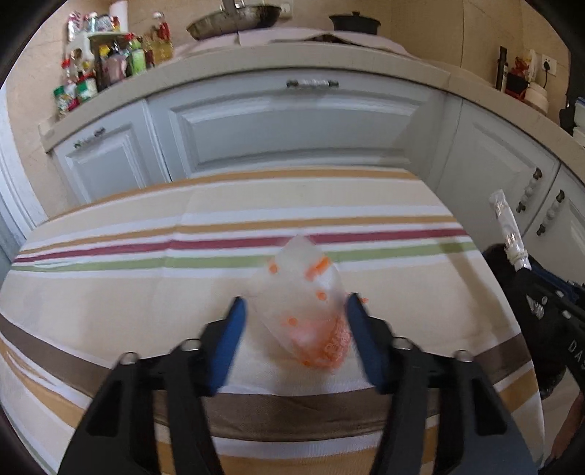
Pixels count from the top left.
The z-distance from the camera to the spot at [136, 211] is 220 mm.
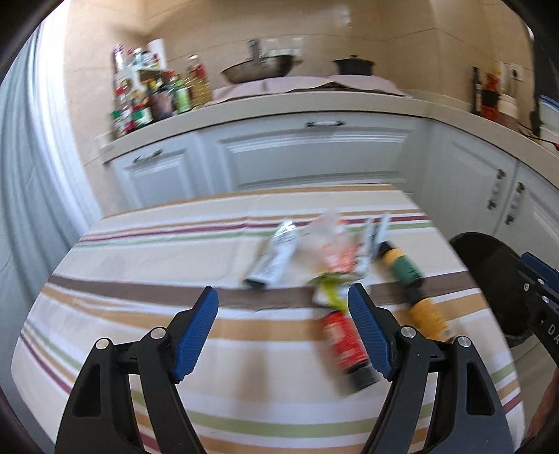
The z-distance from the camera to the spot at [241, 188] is 717 mm.
